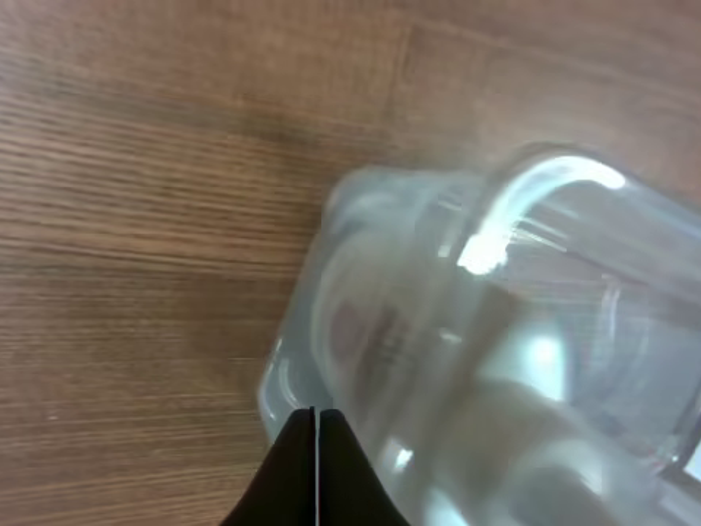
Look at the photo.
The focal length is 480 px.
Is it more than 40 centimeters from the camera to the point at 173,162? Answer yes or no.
No
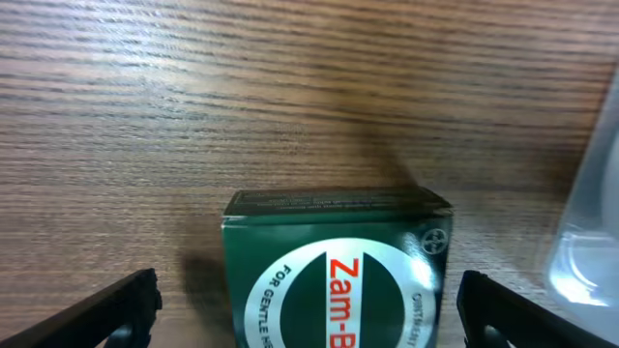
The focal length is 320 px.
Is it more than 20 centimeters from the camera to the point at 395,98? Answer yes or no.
No
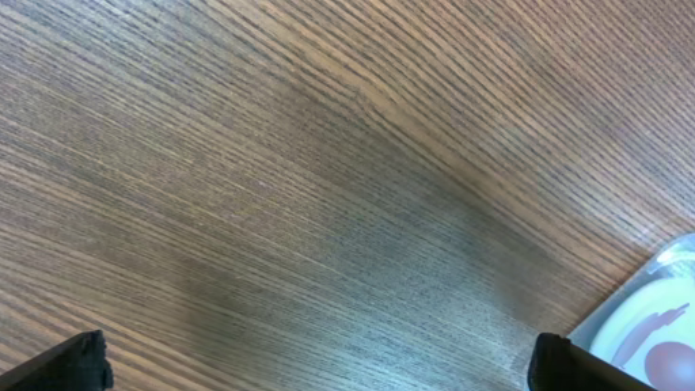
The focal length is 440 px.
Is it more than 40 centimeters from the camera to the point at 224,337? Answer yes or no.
No
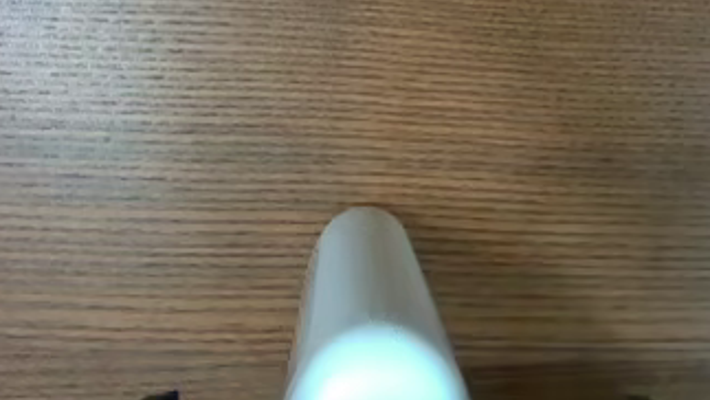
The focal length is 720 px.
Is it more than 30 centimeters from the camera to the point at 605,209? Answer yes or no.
No
